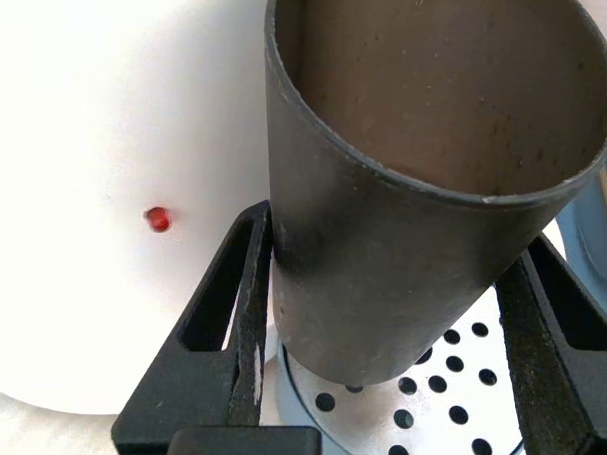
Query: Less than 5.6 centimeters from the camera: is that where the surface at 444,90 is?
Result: nope
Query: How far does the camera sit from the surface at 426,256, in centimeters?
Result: Maybe 8.4 centimeters.
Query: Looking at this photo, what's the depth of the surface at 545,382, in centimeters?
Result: About 8.4 centimeters.
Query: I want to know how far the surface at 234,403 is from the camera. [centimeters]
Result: 8.1 centimeters or so.
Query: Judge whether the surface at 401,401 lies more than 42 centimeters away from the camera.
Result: nope
